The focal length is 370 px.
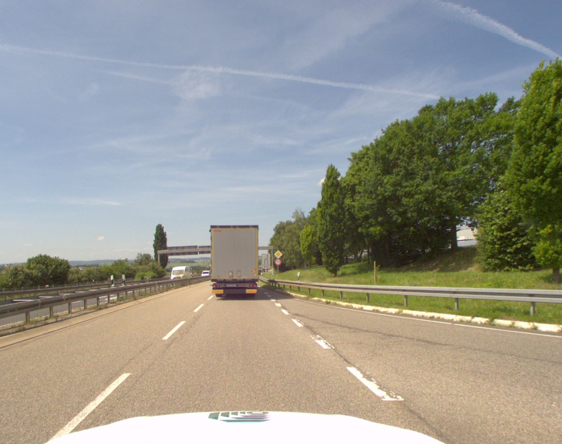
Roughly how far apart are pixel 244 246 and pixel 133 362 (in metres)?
13.3

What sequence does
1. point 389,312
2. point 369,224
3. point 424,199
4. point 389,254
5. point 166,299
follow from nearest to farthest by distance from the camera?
point 389,312, point 166,299, point 424,199, point 369,224, point 389,254

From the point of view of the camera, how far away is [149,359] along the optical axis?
6.17m

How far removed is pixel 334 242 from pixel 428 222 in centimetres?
891

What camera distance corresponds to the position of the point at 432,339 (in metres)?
8.16

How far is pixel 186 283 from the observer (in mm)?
36375

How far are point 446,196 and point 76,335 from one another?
2286 centimetres

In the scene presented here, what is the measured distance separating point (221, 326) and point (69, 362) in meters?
4.72

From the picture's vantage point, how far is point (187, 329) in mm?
9463

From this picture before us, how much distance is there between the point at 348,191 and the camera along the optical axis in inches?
1484

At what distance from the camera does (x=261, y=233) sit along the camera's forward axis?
63.2 feet

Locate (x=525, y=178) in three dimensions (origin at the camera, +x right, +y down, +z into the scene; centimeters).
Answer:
(846, -140, 1462)

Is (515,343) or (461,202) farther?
(461,202)

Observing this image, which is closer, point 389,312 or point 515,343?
point 515,343

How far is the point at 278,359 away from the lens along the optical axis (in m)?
6.21

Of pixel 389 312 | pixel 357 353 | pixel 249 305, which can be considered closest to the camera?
pixel 357 353

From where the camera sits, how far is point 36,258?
51.9 m

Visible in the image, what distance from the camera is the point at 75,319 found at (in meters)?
10.7

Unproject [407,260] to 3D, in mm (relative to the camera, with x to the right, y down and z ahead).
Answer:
(10954, 3544, 34335)

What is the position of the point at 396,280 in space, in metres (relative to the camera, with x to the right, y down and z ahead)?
(6.87, 3.64, 23.41)

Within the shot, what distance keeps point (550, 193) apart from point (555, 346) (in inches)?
319

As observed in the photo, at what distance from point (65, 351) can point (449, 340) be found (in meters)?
7.97

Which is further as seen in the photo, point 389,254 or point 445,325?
point 389,254
